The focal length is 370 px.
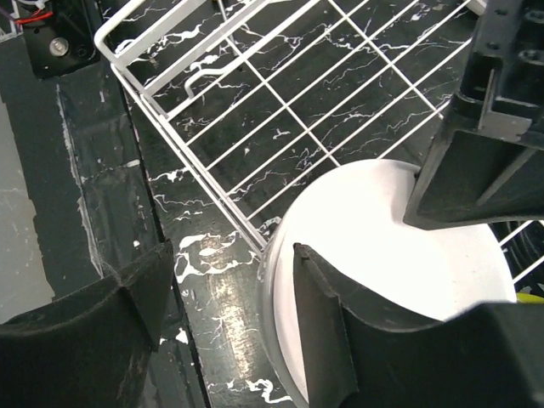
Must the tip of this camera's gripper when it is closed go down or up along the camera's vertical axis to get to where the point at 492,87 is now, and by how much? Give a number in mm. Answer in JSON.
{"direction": "up", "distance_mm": 47}

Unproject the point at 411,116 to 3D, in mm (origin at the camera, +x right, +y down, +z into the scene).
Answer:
(124, -79, 337)

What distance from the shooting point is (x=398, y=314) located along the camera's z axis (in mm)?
75

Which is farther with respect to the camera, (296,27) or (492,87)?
(296,27)

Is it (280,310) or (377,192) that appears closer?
(280,310)

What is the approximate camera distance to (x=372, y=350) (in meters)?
0.056

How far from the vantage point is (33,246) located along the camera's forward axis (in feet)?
1.125

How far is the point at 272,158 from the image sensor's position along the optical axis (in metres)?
0.329

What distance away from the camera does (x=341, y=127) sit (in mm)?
340

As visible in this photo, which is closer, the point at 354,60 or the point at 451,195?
the point at 451,195

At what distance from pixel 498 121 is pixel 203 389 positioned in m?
0.320

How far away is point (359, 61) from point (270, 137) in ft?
0.351

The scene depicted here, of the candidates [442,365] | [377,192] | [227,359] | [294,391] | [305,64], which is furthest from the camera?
[305,64]

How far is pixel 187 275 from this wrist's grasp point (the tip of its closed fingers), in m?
0.200

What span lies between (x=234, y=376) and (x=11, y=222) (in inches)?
10.34

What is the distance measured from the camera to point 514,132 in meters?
0.092

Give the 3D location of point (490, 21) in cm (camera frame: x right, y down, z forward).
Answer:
(6.1, -5.1, 10.6)

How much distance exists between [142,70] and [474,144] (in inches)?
12.75

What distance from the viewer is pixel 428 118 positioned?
0.333 m

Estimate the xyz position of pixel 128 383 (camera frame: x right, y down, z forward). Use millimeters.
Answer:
(-36, 45, 89)

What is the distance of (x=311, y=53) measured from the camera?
0.348m

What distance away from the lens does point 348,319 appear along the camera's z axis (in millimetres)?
72

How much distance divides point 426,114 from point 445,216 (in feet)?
0.683

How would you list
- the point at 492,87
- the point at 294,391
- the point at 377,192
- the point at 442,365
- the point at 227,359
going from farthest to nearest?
the point at 227,359
the point at 377,192
the point at 294,391
the point at 492,87
the point at 442,365

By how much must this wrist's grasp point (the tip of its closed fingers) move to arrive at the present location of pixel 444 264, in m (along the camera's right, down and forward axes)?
(0.097, 0.009, 0.026)

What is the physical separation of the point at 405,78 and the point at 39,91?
14.04 inches

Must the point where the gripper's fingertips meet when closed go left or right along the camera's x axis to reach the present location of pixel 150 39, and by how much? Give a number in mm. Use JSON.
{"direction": "left", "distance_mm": 65}
